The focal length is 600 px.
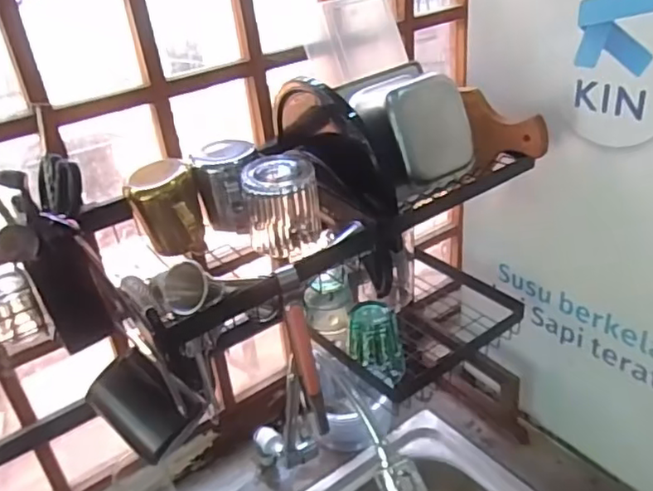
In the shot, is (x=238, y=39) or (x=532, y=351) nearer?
(x=238, y=39)

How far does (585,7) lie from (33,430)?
2.770 feet

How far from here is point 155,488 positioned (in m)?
0.898

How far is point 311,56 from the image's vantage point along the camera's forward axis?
2.621 ft

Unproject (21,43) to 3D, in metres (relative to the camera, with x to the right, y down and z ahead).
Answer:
(-0.317, -0.210, 0.624)

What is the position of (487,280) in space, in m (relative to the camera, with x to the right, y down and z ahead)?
(0.260, 0.057, 0.968)

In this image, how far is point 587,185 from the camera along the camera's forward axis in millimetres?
770

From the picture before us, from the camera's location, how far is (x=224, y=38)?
29.67 inches

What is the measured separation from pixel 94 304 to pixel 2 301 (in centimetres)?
9.3

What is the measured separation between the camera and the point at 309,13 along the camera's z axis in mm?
820

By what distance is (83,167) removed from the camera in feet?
2.323

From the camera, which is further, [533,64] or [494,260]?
[494,260]

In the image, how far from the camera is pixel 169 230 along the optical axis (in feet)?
2.292

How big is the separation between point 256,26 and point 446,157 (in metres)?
0.299

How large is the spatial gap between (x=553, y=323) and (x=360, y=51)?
0.483 m

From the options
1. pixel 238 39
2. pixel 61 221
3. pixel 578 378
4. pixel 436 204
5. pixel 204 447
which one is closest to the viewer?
pixel 61 221

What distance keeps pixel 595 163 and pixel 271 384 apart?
61.4cm

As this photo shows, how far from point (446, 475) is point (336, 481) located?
183mm

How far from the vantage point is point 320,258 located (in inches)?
24.20

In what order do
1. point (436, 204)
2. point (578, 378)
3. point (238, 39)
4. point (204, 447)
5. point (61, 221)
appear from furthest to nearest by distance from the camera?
point (204, 447) → point (578, 378) → point (238, 39) → point (436, 204) → point (61, 221)

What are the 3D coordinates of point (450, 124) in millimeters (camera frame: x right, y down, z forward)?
(146, -142, 707)

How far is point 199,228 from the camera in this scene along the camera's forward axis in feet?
2.285
